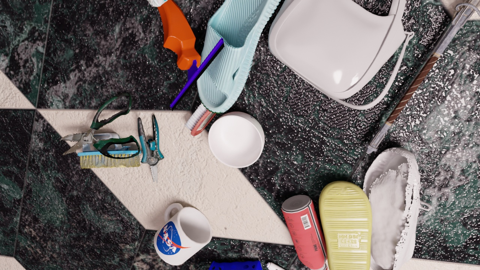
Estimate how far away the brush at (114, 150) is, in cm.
73.6
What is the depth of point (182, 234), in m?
0.71
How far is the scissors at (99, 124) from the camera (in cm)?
71.3
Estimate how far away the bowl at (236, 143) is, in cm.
65.1
